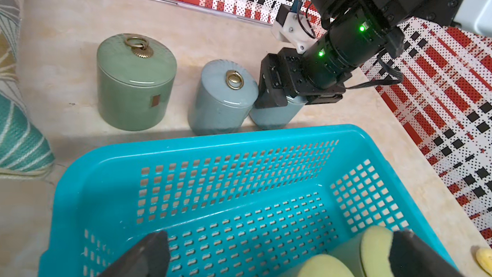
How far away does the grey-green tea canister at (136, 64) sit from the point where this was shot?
26.7 centimetres

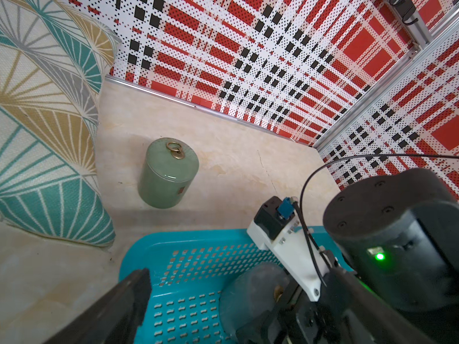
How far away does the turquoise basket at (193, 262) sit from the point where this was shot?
24.6 centimetres

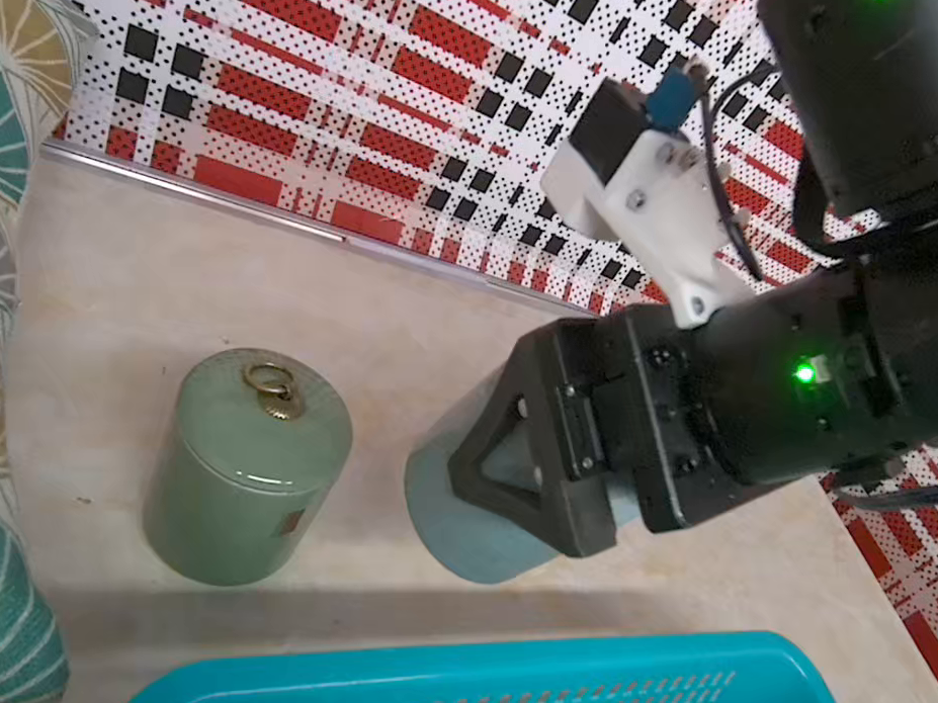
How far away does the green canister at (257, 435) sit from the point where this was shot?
30.8 centimetres

